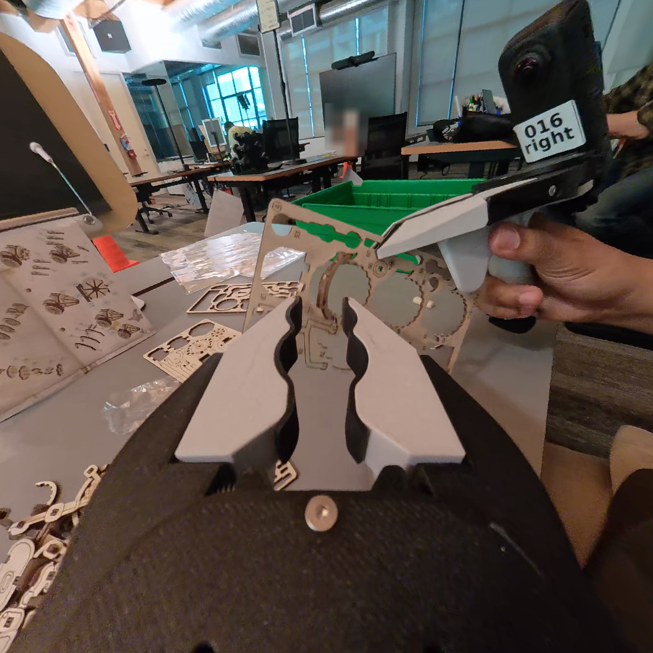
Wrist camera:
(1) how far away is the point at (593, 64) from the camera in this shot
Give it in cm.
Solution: 16.6 cm
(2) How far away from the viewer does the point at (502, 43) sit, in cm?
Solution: 458.4 cm
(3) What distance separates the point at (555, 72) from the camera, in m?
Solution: 0.169 m
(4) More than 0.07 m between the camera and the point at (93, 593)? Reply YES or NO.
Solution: NO
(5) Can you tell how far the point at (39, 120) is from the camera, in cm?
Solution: 32.6 cm
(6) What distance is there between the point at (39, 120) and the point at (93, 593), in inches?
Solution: 19.9 in
